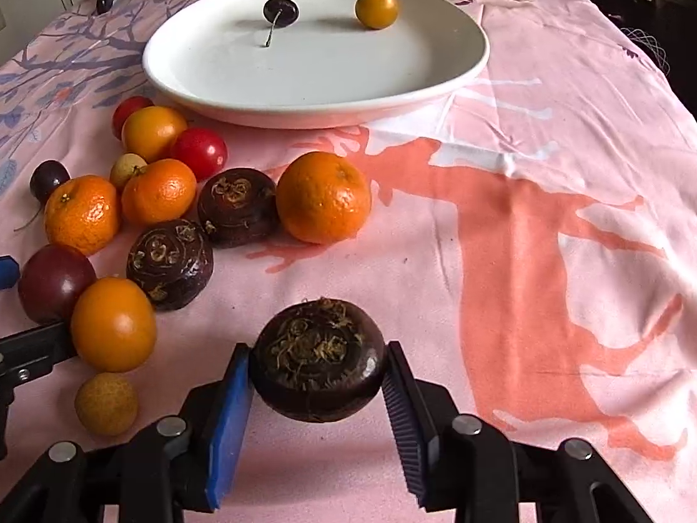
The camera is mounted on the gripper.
(1) If this image loads line by line from the top down, which of the small orange near <324, 196> or the dark brown fruit near <317, 360> appears on screen first?
Solution: the small orange
(2) Raising the minimum range of a depth filter until one of the dark brown fruit near <317, 360> or the small orange near <324, 196> is dropped, which goes first?
Solution: the dark brown fruit
